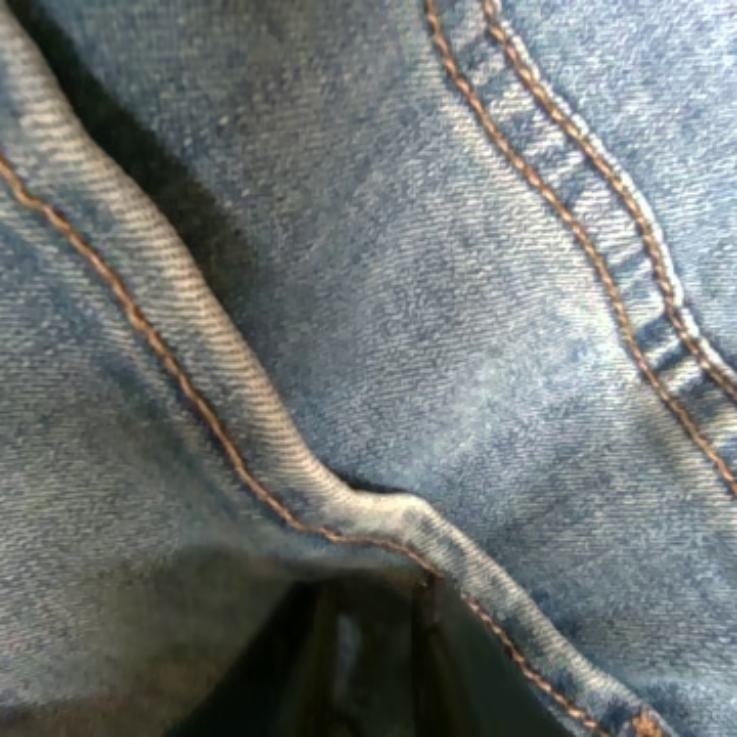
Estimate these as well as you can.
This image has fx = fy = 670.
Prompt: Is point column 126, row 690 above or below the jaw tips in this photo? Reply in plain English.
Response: In the photo, point column 126, row 690 is below the jaw tips.

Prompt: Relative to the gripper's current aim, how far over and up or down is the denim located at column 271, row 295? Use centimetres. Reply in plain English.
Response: Lining the jaws up with the denim located at column 271, row 295 requires a translation of 1.3 centimetres left and 4.3 centimetres up.

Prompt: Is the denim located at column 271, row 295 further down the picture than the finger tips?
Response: No.

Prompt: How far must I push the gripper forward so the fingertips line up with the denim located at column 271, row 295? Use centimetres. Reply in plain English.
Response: For the fingertips to be even with the denim located at column 271, row 295, the arm must advance 1.2 centimetres.

